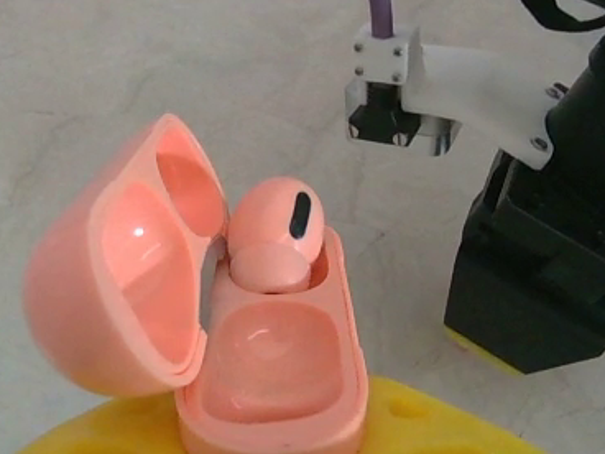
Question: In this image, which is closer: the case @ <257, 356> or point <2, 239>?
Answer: The case @ <257, 356> is closer.

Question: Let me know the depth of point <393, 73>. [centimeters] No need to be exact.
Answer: I'd say 23 cm.

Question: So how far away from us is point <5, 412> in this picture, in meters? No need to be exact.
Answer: It's roughly 0.25 m from the lens.

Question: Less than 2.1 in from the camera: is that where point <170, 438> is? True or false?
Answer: False.

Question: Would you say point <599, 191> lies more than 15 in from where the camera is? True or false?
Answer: False.

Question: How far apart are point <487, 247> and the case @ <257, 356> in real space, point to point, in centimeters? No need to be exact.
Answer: Roughly 17 cm in a straight line.

